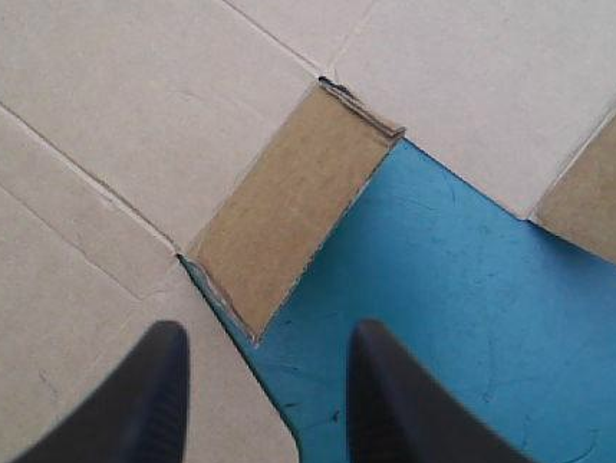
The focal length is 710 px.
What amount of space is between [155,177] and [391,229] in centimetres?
10.5

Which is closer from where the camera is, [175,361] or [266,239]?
[175,361]

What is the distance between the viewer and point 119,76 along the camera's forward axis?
309mm

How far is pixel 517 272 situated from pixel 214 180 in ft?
0.431

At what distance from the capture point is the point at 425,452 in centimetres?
8.3

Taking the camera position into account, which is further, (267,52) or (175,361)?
(267,52)

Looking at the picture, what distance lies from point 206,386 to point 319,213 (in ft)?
0.357

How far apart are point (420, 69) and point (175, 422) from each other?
0.224 m

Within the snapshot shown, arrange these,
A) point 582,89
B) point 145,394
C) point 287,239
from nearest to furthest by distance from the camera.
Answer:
point 145,394, point 287,239, point 582,89

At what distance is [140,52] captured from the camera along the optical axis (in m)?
0.308

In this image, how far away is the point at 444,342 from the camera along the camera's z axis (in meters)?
0.301

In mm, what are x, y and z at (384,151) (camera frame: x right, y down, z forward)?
(24, -26, 229)

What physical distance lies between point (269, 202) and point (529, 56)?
0.404 feet

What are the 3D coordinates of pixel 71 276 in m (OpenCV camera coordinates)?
(-0.105, 0.020, 0.312)

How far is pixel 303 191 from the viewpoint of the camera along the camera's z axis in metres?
0.258

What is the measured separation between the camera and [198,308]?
0.308m

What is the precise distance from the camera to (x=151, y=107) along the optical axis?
30.8 cm

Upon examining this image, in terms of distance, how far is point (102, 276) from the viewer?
31.1cm

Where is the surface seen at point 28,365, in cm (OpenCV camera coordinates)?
(-12.5, 6.0, 31.4)

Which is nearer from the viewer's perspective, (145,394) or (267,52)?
(145,394)

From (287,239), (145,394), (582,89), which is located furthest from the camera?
(582,89)

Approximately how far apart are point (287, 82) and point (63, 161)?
107 millimetres

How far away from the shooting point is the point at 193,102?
306 millimetres
